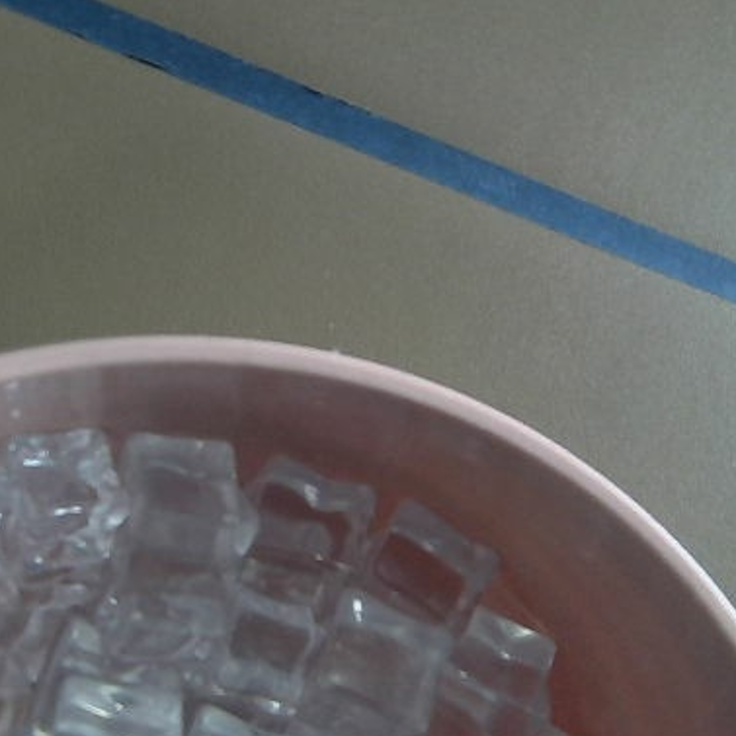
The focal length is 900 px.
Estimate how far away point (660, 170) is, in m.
0.23
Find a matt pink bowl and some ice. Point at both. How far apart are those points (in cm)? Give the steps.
Matt pink bowl: pixel (662, 682), depth ≈ 15.6 cm
Ice: pixel (368, 695), depth ≈ 16.8 cm
Offset in the image plane ≈ 5.1 cm
Depth offset = 16.8 - 15.6 = 1.2 cm
Distance = sqrt(offset in the image plane^2 + depth offset^2) = sqrt(5.1^2 + 1.2^2) = 5.2 cm
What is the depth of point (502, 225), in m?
0.23
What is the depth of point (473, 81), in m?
0.23
